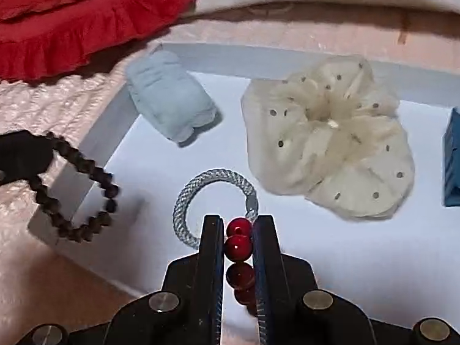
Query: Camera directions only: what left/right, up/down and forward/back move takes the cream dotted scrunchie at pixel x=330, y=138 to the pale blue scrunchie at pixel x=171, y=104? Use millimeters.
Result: 107 millimeters left; 24 millimeters up; 47 millimeters forward.
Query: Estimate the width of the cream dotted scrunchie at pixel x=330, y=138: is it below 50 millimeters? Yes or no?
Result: No.
